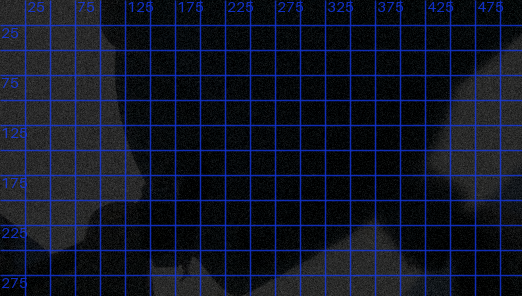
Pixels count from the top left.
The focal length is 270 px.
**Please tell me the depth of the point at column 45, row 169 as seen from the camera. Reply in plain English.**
Roughly 207 millimeters from the viewpoint.

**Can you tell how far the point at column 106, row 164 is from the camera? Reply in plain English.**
207 millimeters, roughly.

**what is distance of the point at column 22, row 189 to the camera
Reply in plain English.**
About 208 millimeters from the camera.

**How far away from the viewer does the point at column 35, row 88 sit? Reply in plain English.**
Somewhere near 204 millimeters.

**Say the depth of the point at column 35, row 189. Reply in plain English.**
Looks like 208 millimeters.

